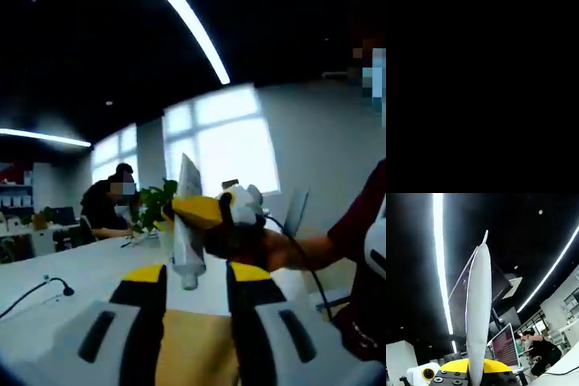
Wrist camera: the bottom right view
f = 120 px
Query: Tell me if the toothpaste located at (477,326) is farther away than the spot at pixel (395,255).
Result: no
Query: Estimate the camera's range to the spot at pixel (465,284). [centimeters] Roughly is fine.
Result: About 88 centimeters from the camera.
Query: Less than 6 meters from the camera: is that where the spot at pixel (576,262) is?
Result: yes
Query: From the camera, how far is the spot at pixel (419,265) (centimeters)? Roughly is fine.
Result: It's roughly 221 centimeters from the lens.
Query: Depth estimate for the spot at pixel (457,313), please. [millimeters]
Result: Approximately 979 millimeters.
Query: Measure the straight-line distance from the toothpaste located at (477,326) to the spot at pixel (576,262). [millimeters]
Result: Just about 5863 millimeters.
